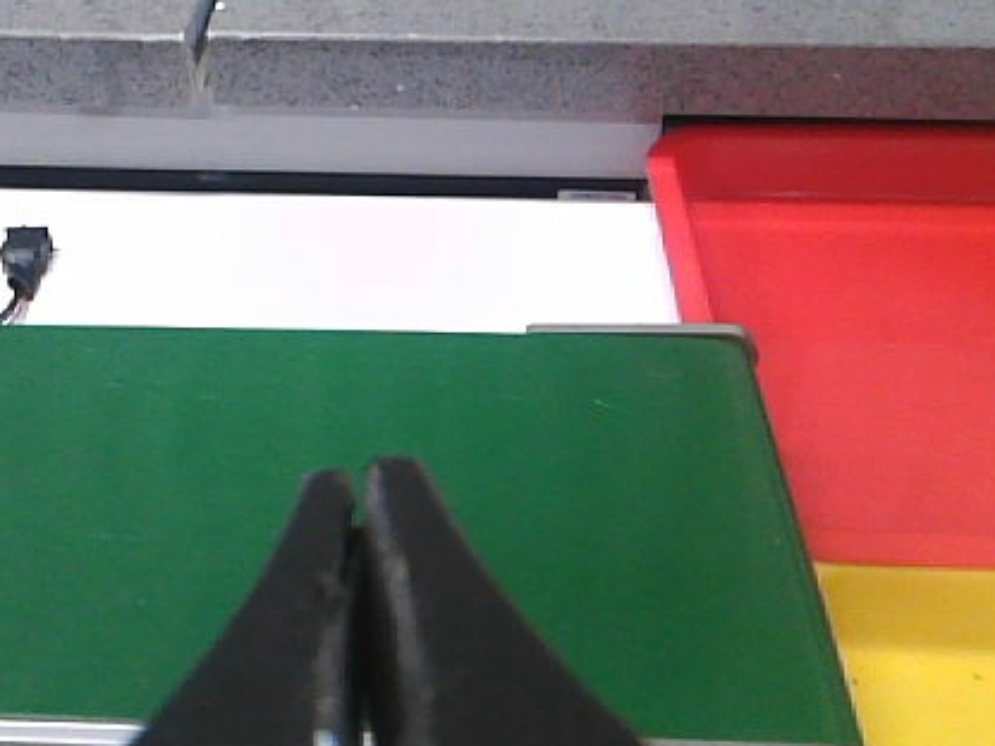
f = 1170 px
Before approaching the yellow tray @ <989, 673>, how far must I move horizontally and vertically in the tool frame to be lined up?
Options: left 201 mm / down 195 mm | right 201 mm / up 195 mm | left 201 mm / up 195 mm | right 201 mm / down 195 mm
right 201 mm / down 195 mm
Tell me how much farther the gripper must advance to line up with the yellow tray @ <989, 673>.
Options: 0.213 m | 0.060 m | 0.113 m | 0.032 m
0.213 m
